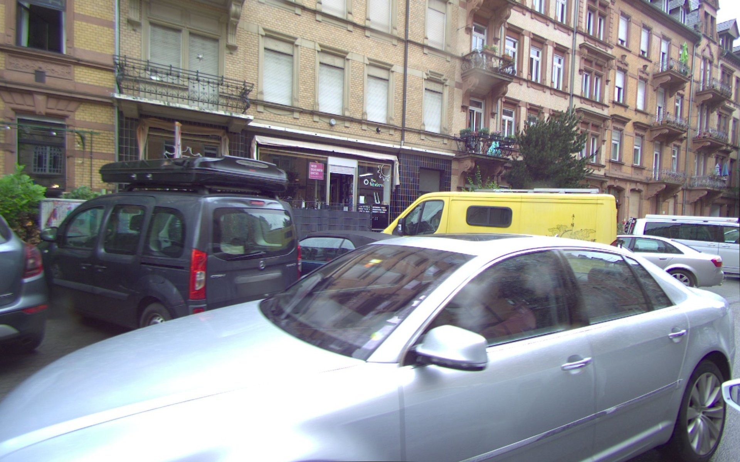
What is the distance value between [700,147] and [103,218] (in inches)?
1611

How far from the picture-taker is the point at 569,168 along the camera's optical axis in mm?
15863

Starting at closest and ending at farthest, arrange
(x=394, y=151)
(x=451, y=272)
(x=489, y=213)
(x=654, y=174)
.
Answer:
(x=451, y=272), (x=489, y=213), (x=394, y=151), (x=654, y=174)

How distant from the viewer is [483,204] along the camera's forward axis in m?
7.01

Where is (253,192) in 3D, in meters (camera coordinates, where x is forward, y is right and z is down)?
(4.82, -1.52, -0.50)

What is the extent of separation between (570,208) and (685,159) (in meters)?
32.3

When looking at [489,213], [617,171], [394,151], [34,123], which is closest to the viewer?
[489,213]

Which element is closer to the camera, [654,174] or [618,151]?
[618,151]

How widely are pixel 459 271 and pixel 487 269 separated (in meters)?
0.14

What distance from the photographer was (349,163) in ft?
50.2

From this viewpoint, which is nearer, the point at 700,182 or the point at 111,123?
the point at 111,123

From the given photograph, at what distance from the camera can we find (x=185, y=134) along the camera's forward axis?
1214 centimetres

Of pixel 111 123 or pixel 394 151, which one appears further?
pixel 394 151

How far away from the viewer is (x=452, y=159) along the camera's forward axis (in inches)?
705

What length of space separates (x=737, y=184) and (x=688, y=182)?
6.74m

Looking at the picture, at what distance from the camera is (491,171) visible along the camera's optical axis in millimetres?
18718

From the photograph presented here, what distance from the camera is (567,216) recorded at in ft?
21.0

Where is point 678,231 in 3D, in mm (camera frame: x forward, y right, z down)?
(13636, 10969, -68)

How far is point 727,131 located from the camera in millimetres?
34016

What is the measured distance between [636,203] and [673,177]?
5.90 meters

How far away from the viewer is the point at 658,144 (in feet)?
92.0

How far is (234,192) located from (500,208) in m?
4.58

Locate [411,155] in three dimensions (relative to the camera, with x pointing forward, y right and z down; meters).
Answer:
(16.65, 1.68, -3.30)
